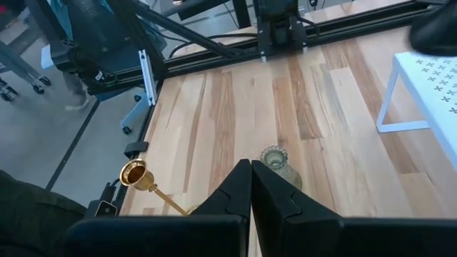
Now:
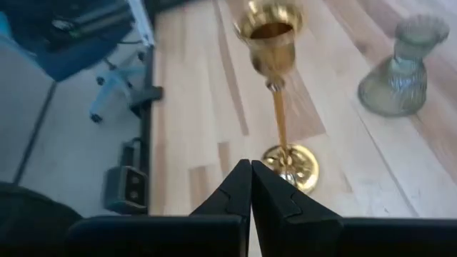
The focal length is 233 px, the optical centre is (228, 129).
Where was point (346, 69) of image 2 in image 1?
hidden
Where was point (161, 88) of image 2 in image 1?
[148, 143]
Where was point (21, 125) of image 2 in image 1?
[69, 126]
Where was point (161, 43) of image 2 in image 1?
[160, 103]
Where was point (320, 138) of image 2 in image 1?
hidden
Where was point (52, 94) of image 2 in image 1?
[97, 104]
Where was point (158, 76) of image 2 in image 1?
[148, 133]
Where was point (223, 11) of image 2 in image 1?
[206, 87]
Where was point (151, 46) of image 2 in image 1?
[152, 106]
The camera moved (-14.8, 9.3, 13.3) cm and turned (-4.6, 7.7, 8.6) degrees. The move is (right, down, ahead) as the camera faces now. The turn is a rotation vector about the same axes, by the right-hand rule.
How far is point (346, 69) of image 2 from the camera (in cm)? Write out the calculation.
Same point in image 1: hidden, so can't triangulate
Estimated depth ≈ 31.1 cm
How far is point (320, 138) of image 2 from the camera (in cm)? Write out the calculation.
Same point in image 1: hidden, so can't triangulate
Estimated depth ≈ 27.3 cm
